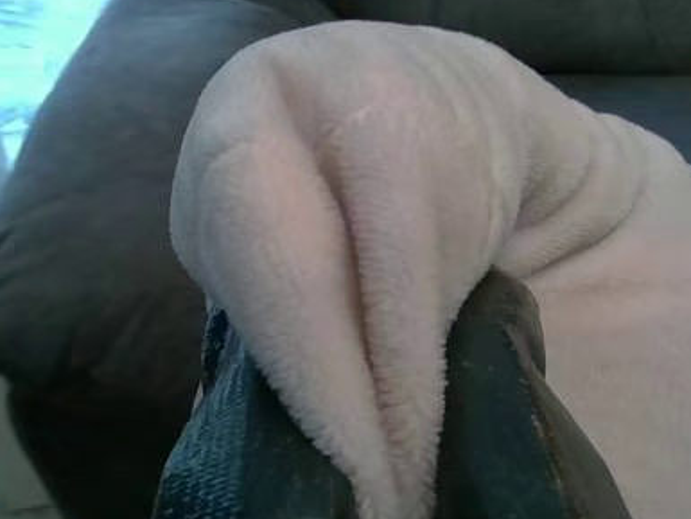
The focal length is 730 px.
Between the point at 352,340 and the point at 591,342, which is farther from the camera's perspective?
the point at 591,342

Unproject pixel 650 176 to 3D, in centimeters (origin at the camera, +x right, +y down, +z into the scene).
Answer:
(5.2, -1.4, 12.5)

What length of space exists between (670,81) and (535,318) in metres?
0.89

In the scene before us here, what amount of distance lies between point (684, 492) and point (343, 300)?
0.198 ft

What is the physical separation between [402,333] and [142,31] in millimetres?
568

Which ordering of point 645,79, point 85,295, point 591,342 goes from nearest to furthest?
point 591,342 → point 85,295 → point 645,79

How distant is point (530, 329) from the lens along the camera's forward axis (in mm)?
77

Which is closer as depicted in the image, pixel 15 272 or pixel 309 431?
pixel 309 431

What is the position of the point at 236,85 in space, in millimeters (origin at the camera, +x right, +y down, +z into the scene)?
(-11, -18, 74)

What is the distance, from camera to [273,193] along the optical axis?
64mm

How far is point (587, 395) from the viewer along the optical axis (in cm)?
10.2

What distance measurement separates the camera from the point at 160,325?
358 mm

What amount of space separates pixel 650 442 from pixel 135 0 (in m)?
0.68

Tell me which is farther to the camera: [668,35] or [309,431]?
[668,35]

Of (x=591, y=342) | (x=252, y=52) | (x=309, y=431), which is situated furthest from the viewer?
(x=591, y=342)

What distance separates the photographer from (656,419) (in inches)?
4.00

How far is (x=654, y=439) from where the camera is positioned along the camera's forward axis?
10.0cm

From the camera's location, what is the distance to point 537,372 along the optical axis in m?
0.07

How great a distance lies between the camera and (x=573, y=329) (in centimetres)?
10.8

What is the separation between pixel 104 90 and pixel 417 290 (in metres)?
0.47

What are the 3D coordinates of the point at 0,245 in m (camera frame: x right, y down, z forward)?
(-0.184, -0.008, 0.375)

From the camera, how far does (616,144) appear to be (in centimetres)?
11.7
